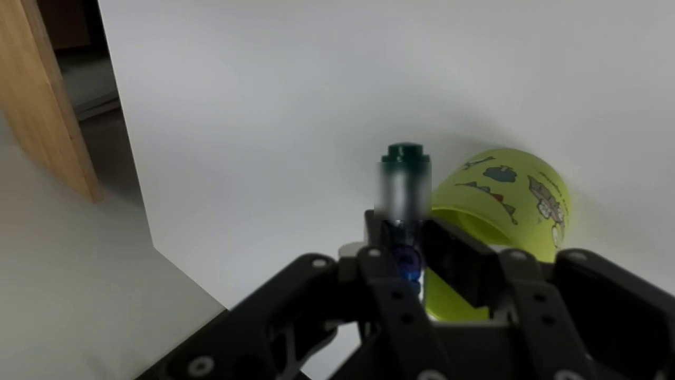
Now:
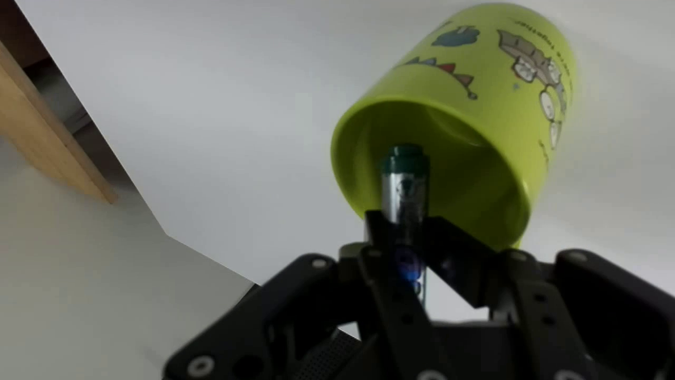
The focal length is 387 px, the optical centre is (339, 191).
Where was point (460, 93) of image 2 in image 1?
[507, 218]
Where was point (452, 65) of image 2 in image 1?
[501, 196]
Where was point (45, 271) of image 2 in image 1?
[6, 254]
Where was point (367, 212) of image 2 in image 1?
on the gripper
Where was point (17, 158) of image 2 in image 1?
[7, 134]
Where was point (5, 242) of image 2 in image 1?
out of view
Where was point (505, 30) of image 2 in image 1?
[533, 177]
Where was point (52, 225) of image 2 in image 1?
[26, 210]
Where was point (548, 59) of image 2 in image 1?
[558, 203]
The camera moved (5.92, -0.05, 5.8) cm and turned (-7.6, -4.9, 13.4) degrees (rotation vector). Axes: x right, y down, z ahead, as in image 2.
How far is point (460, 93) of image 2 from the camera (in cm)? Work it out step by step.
In image 1: (507, 218)
Lens distortion: small
Corrected for the turn = (507, 218) rotated by (7.6, 4.9, -13.4) degrees = (545, 121)
Parallax in x = 545 - 460 = 85 px
Pixels from centre = 545 - 339 = 206 px
Depth = (focal length * move right - pixels from centre * move ahead) / parallax = (387 * 5.92 - 206 * 5.8) / 85 = (2291.04 - 1194.8) / 85 = 1096.24 / 85 = 12.9 cm
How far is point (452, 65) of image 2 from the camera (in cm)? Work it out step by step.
In image 1: (501, 196)
Lens distortion: small
Corrected for the turn = (501, 196) rotated by (7.6, 4.9, -13.4) degrees = (534, 100)
Parallax in x = 534 - 452 = 82 px
Pixels from centre = 534 - 339 = 195 px
Depth = (focal length * move right - pixels from centre * move ahead) / parallax = (387 * 5.92 - 195 * 5.8) / 82 = (2291.04 - 1131) / 82 = 1160.04 / 82 = 14.1 cm
